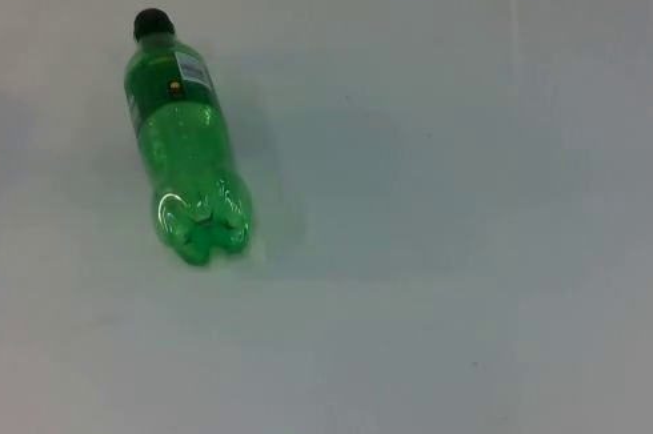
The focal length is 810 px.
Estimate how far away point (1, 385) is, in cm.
46.6
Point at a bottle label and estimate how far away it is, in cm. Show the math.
Position in the image: (176, 76)
Edge pixels: (128, 100), (208, 76)
Size in the image = sqrt((208 - 128)^2 + (100 - 76)^2) = 84 px
Physical size: about 5.6 cm
Depth = focal length * physical size / size in the image = 810 * 5.6 / 84 = 54.0 cm
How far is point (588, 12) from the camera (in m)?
0.678
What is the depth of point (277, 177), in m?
0.567
